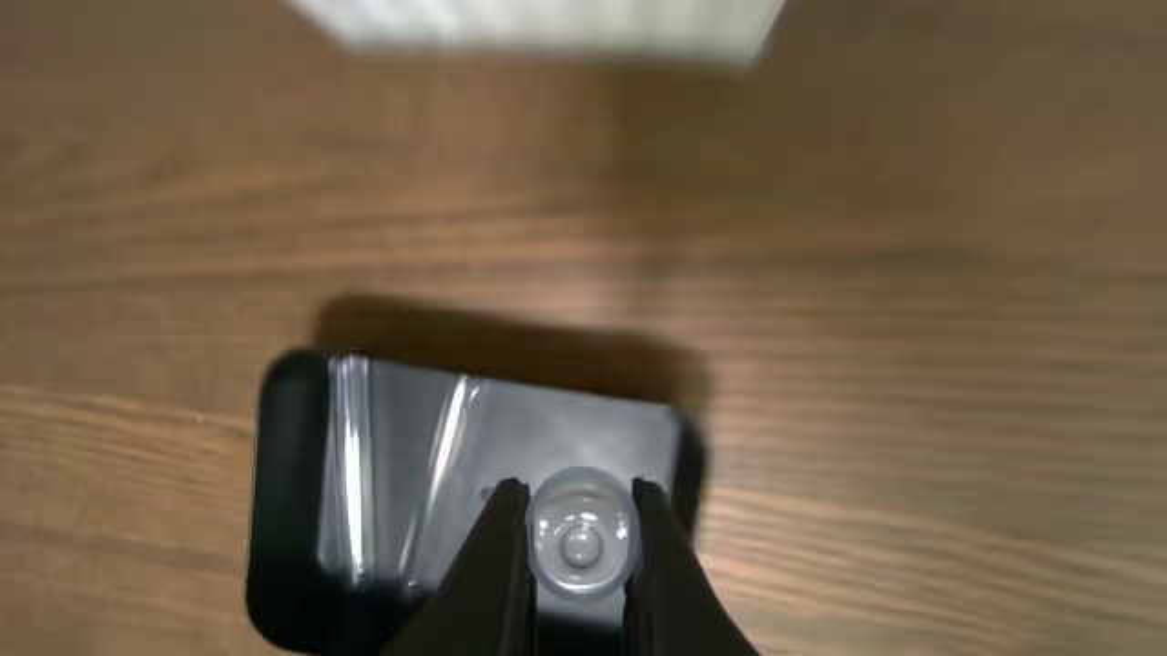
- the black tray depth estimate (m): 0.28
